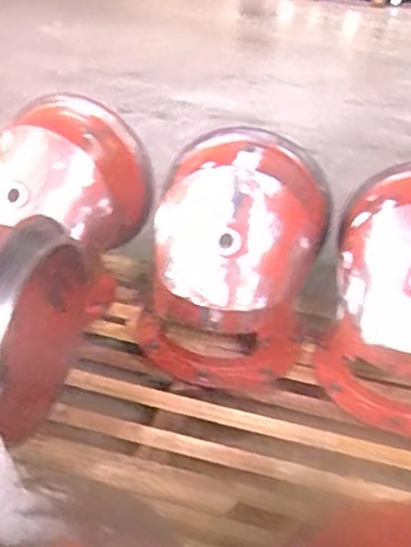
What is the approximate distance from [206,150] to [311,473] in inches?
24.66

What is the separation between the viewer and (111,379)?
1241 mm

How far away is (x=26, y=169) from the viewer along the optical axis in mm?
1307

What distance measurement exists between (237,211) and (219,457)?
42.7 cm

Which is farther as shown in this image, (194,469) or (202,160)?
(202,160)

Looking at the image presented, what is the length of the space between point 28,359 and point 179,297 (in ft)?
0.917

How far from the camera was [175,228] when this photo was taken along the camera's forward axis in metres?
1.281

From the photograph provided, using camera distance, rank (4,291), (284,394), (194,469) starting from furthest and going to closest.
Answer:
(284,394) → (194,469) → (4,291)

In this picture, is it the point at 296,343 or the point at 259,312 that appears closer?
the point at 259,312

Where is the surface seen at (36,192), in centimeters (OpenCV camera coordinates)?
(-32.0, -15.5, 131.0)

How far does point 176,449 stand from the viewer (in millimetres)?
1138

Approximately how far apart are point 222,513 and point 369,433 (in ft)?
1.073

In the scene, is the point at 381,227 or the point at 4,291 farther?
the point at 381,227

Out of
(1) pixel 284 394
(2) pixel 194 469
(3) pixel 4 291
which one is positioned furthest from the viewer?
(1) pixel 284 394

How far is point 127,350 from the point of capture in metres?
1.339

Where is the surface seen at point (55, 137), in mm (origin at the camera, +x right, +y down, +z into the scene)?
(-281, -258, 1293)

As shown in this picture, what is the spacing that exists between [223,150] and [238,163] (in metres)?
0.039

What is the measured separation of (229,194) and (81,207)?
292 millimetres

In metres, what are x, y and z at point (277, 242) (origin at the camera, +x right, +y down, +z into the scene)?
(0.132, -0.057, 1.234)

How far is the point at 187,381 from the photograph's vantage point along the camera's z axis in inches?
49.52

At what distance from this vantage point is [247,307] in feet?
3.845

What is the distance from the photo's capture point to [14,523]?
0.536 meters

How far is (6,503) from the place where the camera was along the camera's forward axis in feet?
1.726
